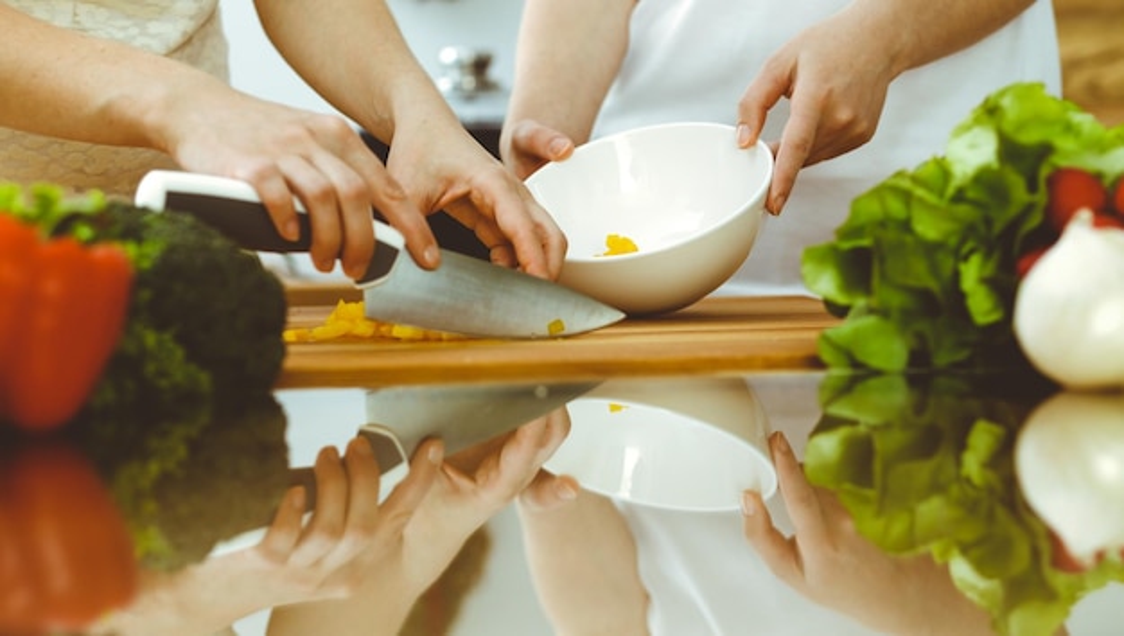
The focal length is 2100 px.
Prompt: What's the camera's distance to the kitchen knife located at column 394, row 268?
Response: Approximately 1.18 meters.

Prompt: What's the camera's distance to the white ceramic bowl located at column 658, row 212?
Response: Approximately 1.46 meters.

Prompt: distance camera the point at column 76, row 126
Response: Approximately 1.24 meters.

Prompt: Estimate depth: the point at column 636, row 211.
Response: Approximately 1.47 meters.

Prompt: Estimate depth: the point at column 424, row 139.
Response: Approximately 1.37 meters.

